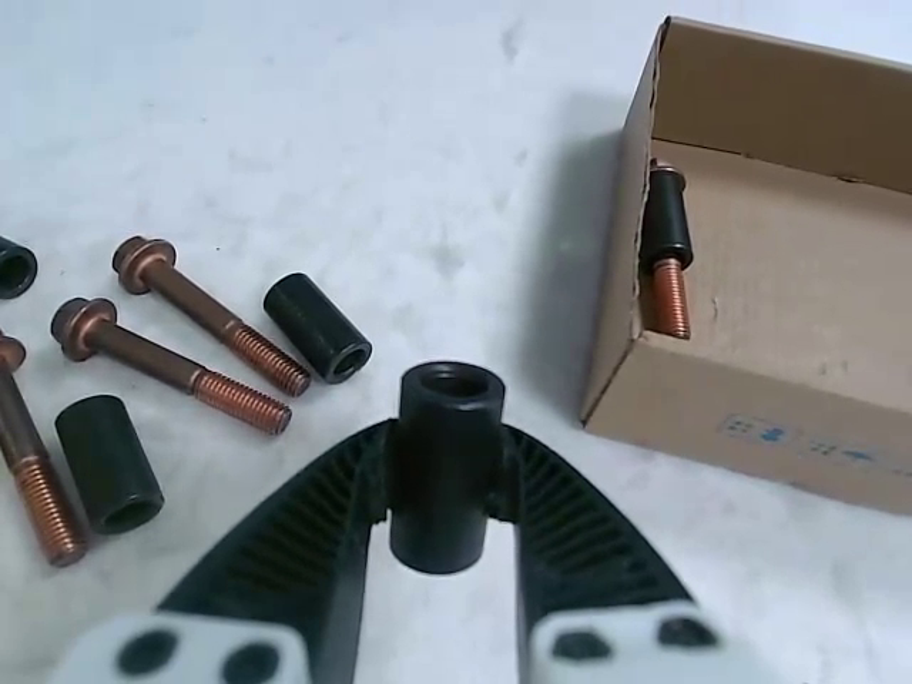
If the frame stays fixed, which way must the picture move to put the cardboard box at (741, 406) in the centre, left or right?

Left

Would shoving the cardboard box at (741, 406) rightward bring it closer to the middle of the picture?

No

